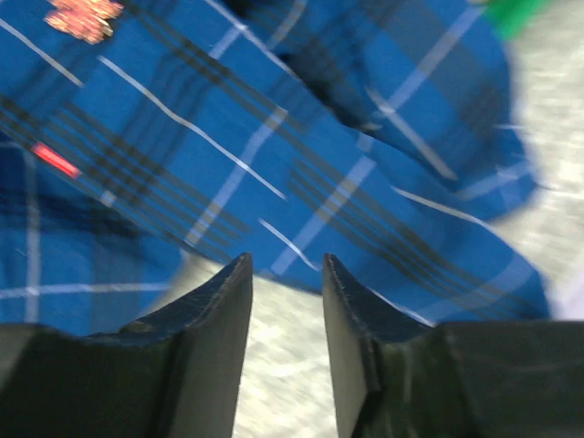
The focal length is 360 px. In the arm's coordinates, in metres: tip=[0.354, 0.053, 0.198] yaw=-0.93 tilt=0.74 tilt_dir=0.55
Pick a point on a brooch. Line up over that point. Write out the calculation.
Brooch: at (79, 18)
Going straight down, the gripper lands at: (281, 222)
Gap right in the picture ≈ -0.134 m
Gap up in the picture ≈ 0.138 m
Picture right, in the arm's axes = (cos(yaw), sin(yaw)) = (cos(-0.93), sin(-0.93)) = (0.598, -0.802)
Picture up, in the arm's axes = (-sin(yaw), cos(yaw)) = (0.802, 0.598)
Move = gap right · picture right + gap up · picture up = -0.134 · (0.598, -0.802) + 0.138 · (0.802, 0.598) = (0.031, 0.190) m
Target = tip + move = (0.354, 0.053) + (0.031, 0.190) = (0.385, 0.243) m
Distance to move = √(0.031² + 0.190²) = 0.193 m
Lined up before the move (within 0.02 m)? 0.193 ≥ 0.02, so no
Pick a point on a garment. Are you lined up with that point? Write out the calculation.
Garment: at (175, 136)
Going straight down, the gripper lands at: (281, 222)
Gap right in the picture ≈ -0.072 m
Gap up in the picture ≈ 0.060 m
Picture right, in the arm's axes = (cos(yaw), sin(yaw)) = (cos(-0.93), sin(-0.93)) = (0.598, -0.802)
Picture up, in the arm's axes = (-sin(yaw), cos(yaw)) = (0.802, 0.598)
Move = gap right · picture right + gap up · picture up = -0.072 · (0.598, -0.802) + 0.060 · (0.802, 0.598) = (0.005, 0.094) m
Target = tip + move = (0.354, 0.053) + (0.005, 0.094) = (0.359, 0.147) m
Distance to move = √(0.005² + 0.094²) = 0.094 m
Lined up (within 0.02 m)? 0.094 ≥ 0.02, so no
